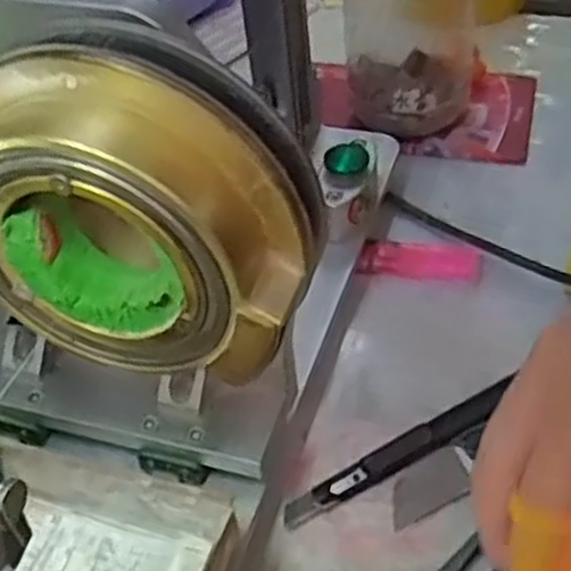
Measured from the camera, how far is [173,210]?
235 mm

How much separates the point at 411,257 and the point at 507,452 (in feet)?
0.857

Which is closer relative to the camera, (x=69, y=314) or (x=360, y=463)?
(x=69, y=314)

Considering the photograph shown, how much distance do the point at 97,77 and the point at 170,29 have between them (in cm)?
2.6

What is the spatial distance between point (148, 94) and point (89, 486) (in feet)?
0.526

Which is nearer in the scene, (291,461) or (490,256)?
(291,461)

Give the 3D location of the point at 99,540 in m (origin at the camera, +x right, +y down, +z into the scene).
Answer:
(-0.069, 0.095, 0.340)

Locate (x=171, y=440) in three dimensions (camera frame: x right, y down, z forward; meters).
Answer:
(-0.044, 0.060, 0.348)

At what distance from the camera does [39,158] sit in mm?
238

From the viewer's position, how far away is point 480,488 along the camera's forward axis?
20.5 cm

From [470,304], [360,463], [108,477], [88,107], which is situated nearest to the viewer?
[88,107]

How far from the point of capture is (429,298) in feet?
1.446

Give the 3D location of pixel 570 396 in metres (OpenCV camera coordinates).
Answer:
(0.059, 0.023, 0.182)

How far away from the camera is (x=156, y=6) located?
0.249 m

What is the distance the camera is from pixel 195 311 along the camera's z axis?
0.263 meters

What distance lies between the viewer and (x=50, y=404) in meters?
0.364

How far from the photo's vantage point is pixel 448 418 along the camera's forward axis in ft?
1.230

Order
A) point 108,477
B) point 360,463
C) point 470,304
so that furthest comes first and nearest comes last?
1. point 470,304
2. point 360,463
3. point 108,477

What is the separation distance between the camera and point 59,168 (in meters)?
0.238

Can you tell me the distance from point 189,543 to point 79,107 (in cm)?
17.0

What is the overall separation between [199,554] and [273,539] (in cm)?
3.9

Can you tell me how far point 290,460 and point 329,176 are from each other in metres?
0.141

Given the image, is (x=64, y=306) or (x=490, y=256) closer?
(x=64, y=306)
